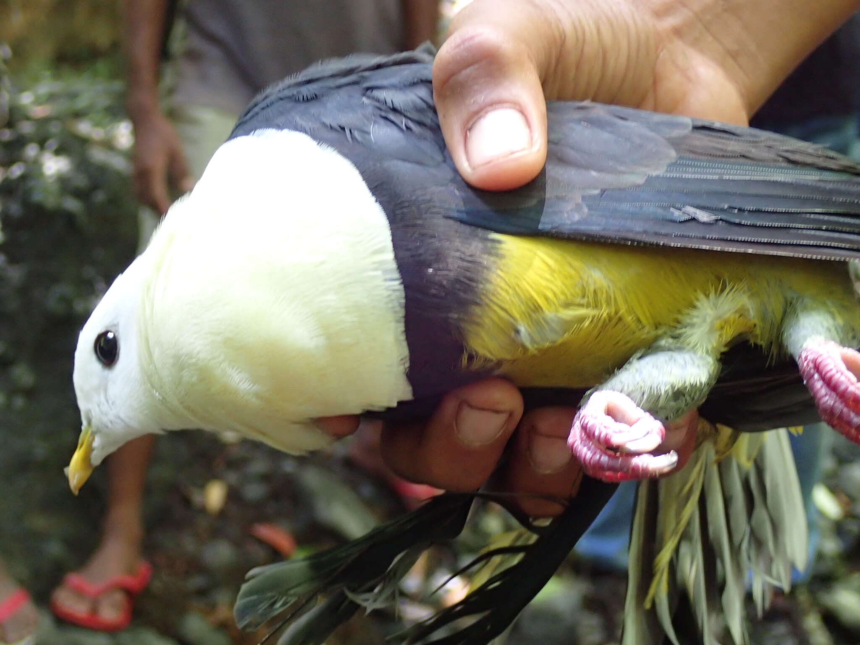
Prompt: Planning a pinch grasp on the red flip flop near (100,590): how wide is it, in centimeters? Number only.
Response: 9.9

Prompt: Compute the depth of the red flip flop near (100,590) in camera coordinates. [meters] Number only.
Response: 1.677

